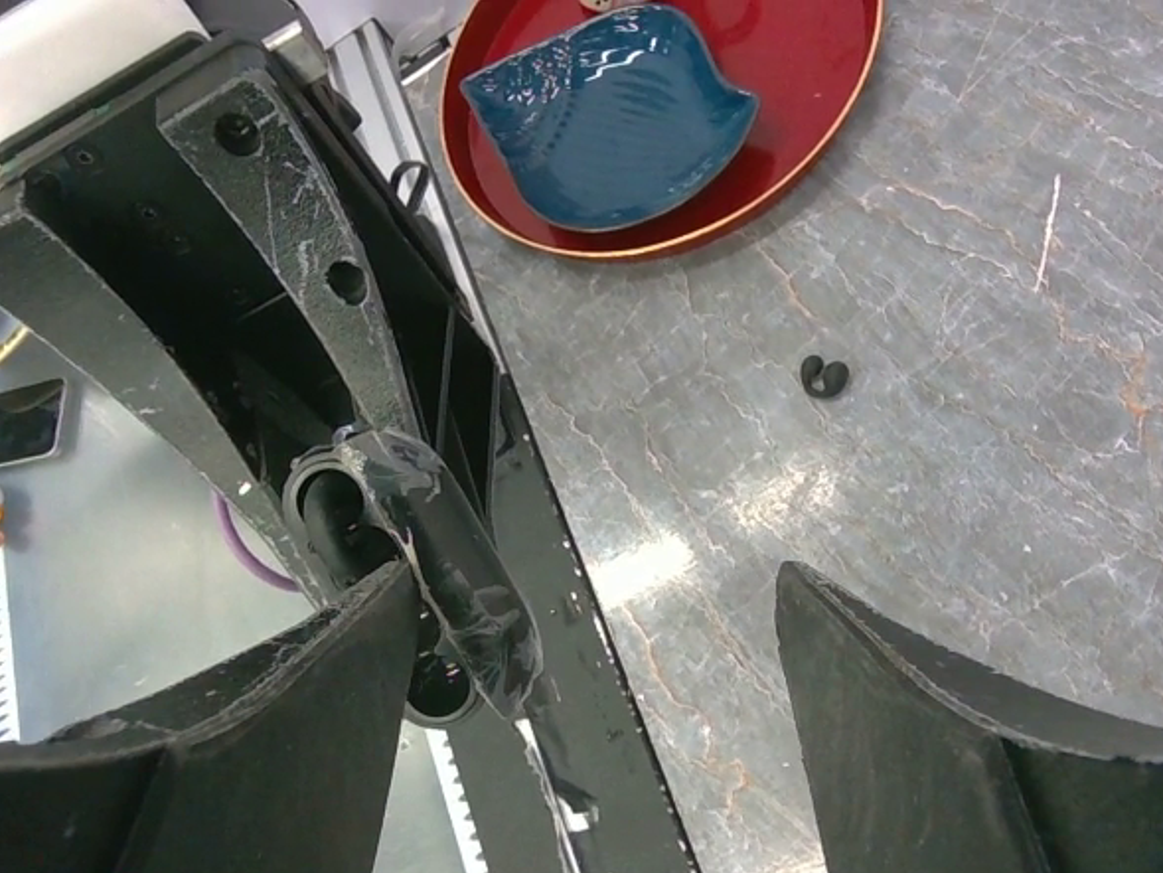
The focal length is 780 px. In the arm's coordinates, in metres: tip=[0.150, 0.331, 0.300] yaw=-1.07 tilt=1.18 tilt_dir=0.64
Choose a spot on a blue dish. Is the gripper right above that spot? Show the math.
Blue dish: at (615, 117)
Going straight down, the gripper lands at: (785, 658)
Gap right in the image ≈ -0.081 m
Gap up in the image ≈ 0.351 m
Image right, in the arm's axes = (cos(yaw), sin(yaw)) = (cos(-1.07), sin(-1.07)) = (0.480, -0.877)
Image up, in the arm's axes = (-sin(yaw), cos(yaw)) = (0.877, 0.480)
Move = gap right × image right + gap up × image up = -0.081 × (0.480, -0.877) + 0.351 × (0.877, 0.480) = (0.269, 0.240) m
Target = tip + move = (0.150, 0.331) + (0.269, 0.240) = (0.419, 0.571) m
Length of the move = √(0.269² + 0.240²) = 0.361 m
Lined up (within 0.02 m)? 0.361 ≥ 0.02, so no
